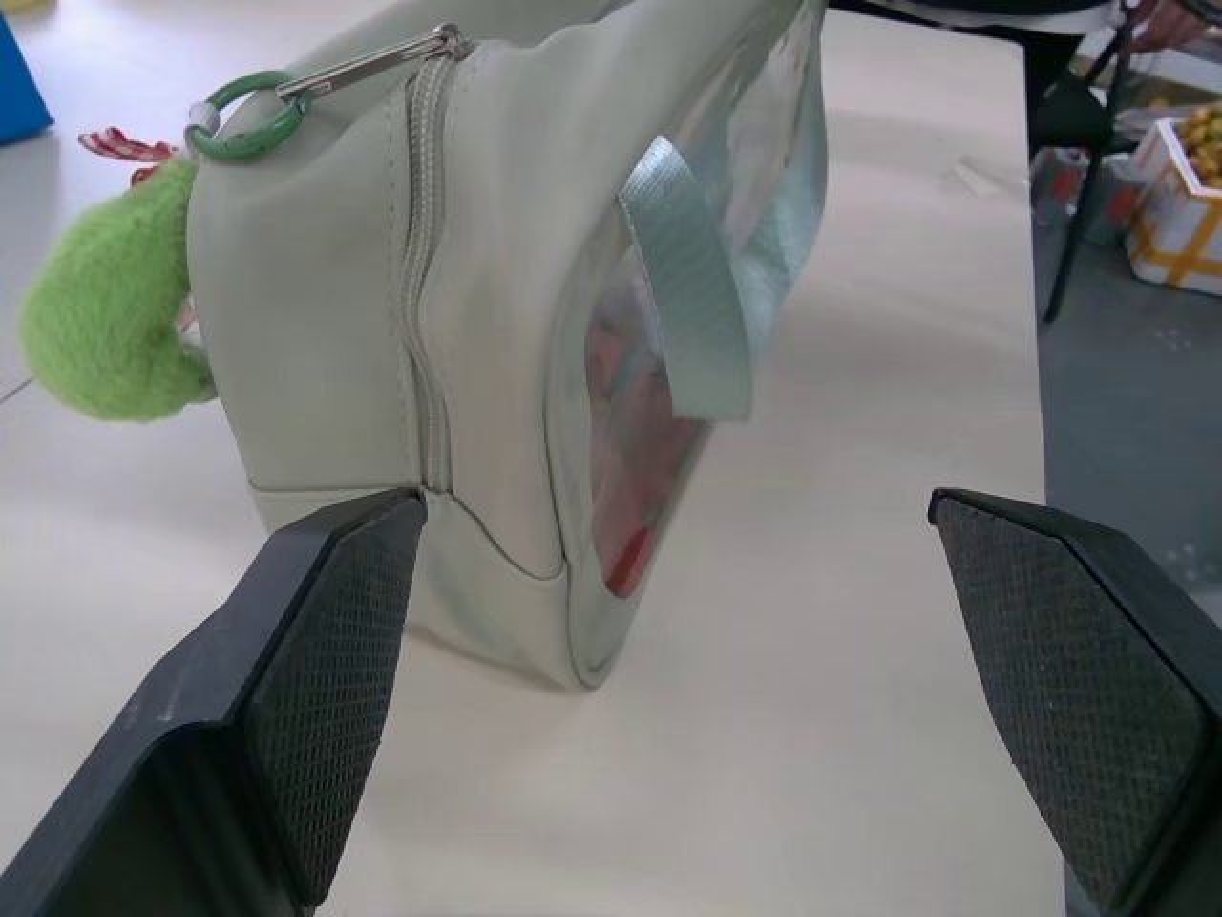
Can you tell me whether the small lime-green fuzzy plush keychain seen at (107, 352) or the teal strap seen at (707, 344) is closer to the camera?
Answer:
the small lime-green fuzzy plush keychain
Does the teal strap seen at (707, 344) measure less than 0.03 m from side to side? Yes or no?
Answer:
yes
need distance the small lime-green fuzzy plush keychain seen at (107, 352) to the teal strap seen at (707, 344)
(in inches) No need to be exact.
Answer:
~5 in
